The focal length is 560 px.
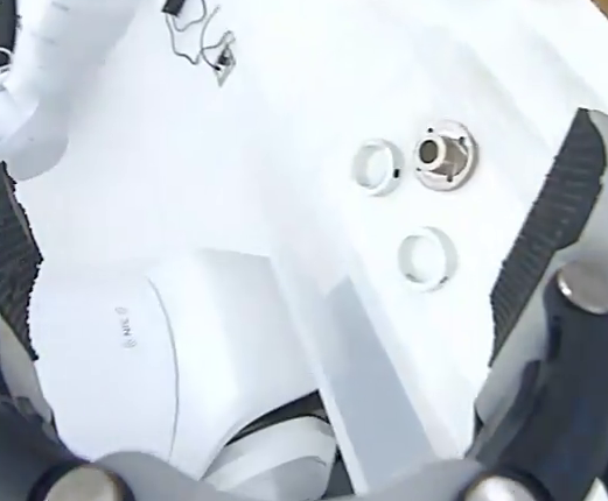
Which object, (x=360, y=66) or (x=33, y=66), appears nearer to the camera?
(x=360, y=66)

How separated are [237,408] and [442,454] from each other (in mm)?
174

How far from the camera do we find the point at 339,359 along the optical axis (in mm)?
413

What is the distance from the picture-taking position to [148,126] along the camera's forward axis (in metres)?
2.428

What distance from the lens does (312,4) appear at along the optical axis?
1.805 feet

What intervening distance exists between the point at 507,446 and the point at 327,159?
0.473 metres

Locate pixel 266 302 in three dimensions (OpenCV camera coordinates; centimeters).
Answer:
(-4.4, 5.0, 55.9)

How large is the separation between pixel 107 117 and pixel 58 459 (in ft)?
9.724

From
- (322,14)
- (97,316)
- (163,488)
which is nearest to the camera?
(163,488)

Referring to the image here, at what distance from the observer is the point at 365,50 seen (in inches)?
19.65

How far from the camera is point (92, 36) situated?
555 mm

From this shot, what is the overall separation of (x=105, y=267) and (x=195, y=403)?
0.155 metres

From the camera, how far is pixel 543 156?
0.379m

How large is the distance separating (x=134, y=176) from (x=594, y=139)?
101.62 inches

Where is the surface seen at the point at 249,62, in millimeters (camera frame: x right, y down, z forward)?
(-72, -212, 619)

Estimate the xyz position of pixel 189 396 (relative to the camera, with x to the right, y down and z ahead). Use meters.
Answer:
(-0.100, 0.120, 0.494)

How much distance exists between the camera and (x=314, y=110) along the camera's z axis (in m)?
0.545

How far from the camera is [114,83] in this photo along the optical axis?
9.026ft

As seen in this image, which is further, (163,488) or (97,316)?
(97,316)

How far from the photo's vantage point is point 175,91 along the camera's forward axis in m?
2.256

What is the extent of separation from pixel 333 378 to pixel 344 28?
31.9 centimetres

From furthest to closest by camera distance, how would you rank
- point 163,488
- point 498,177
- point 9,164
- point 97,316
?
point 9,164 > point 97,316 > point 498,177 > point 163,488

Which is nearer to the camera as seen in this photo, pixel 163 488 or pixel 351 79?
pixel 163 488
